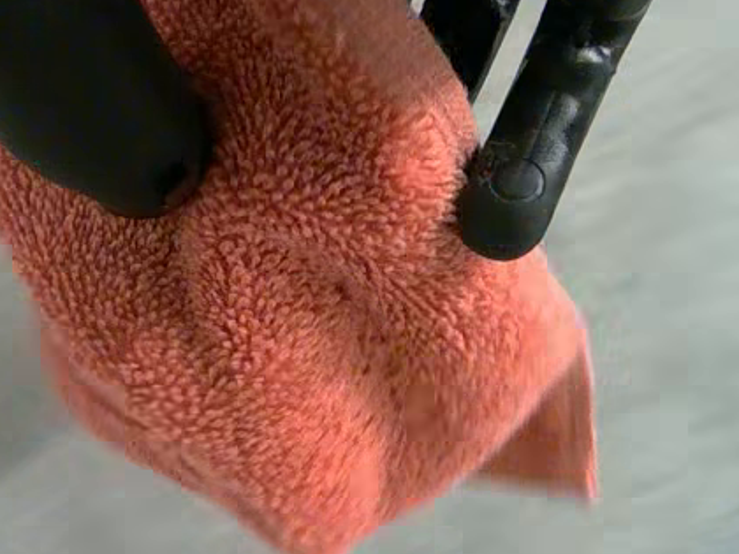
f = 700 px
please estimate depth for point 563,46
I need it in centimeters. 12.8 cm
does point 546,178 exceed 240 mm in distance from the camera no
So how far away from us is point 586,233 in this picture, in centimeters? 55.9 cm
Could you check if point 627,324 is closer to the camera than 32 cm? no
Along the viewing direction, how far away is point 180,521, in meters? 0.504 m
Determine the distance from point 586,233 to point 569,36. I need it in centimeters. 45.0 cm
